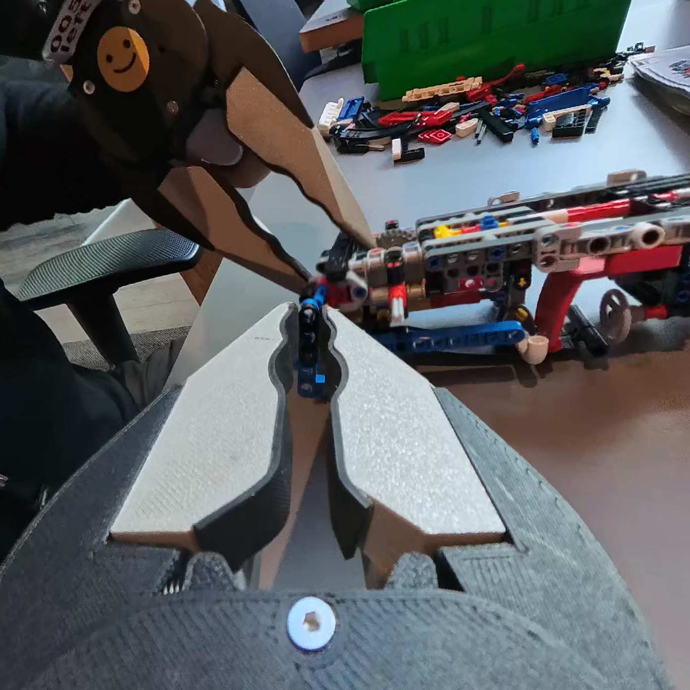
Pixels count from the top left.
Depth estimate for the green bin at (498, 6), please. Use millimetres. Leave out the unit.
461

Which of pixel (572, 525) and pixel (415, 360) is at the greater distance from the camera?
pixel (415, 360)

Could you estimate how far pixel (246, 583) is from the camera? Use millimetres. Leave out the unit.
163

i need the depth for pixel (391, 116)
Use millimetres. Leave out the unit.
483

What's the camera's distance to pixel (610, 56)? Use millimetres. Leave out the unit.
472

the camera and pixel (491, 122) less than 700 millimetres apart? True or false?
true

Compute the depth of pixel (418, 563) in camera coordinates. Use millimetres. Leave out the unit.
60

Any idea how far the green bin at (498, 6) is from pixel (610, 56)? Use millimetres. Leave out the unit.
135

